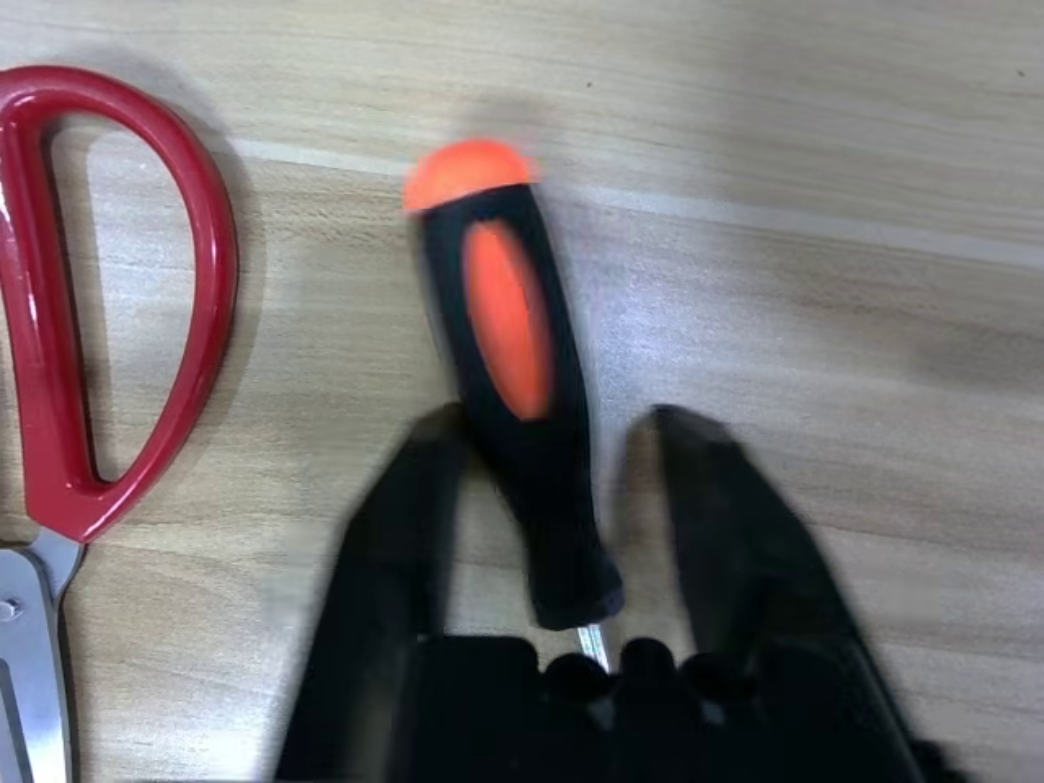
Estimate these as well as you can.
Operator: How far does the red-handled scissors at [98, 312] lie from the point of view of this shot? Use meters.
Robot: 0.119 m
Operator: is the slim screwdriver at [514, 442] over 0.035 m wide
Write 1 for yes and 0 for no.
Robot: 0
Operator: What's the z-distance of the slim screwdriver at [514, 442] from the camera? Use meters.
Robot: 0.104 m
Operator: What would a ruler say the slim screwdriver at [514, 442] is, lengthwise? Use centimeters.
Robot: 8.2 cm
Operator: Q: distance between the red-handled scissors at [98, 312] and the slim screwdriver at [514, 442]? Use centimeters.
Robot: 8.2 cm
